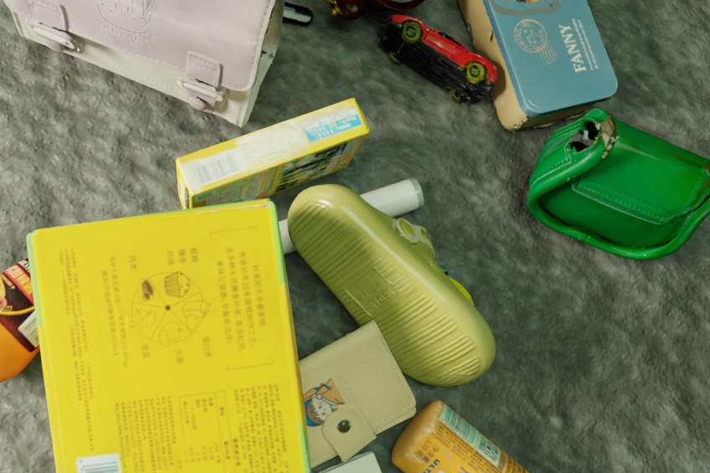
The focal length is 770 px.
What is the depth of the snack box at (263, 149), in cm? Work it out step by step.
Edge pixels: (178, 193), (368, 127)
Actual span ≈ 15.2 cm
Span in the image = √((368 - 178)² + (193 - 127)²) = 201 px
Distance = focal length × actual span / span in the image = 770 × 15.2 / 201 = 58.2 cm
